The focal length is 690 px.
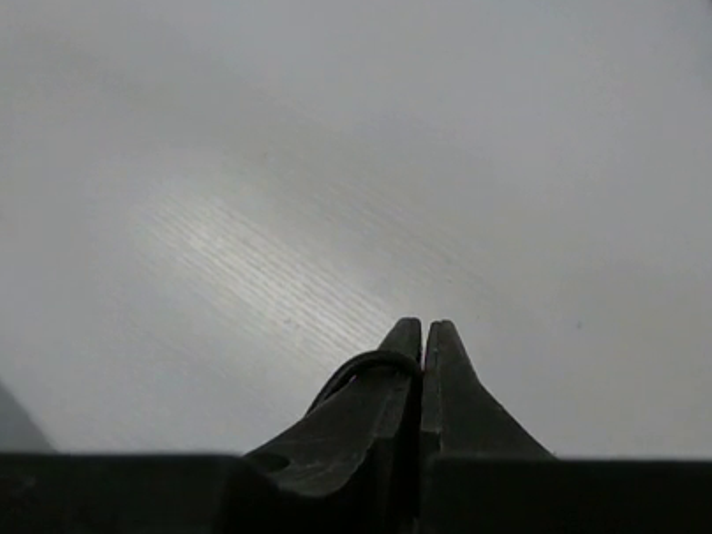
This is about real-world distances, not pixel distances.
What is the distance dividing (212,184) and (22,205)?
9.9 cm

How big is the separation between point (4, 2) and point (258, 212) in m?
0.202

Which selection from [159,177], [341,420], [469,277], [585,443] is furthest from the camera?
[159,177]

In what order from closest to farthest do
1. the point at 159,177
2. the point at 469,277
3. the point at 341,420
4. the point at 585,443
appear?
the point at 341,420 → the point at 585,443 → the point at 469,277 → the point at 159,177

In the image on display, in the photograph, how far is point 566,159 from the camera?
352mm

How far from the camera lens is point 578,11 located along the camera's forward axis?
37.5 cm

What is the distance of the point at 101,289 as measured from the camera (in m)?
0.363

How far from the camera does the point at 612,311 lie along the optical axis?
327 mm

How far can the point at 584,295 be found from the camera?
0.331m

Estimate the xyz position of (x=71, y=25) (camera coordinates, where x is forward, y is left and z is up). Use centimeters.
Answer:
(40.9, 15.9, 13.6)

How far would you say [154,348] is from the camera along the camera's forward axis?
351mm

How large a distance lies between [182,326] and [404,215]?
4.79 inches

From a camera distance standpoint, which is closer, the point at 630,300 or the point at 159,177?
the point at 630,300

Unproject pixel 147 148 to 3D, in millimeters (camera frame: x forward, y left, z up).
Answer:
(382, 109, 63)

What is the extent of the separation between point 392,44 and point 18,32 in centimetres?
21.1

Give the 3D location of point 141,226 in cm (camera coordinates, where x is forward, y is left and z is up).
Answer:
(37.0, 10.8, 2.1)

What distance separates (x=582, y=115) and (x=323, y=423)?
0.312m

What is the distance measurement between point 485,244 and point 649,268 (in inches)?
3.28

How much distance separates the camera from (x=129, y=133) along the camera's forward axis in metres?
0.385

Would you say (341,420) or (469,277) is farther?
(469,277)

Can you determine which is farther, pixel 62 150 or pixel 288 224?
pixel 62 150

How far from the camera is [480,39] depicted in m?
0.377

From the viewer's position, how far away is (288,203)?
363mm
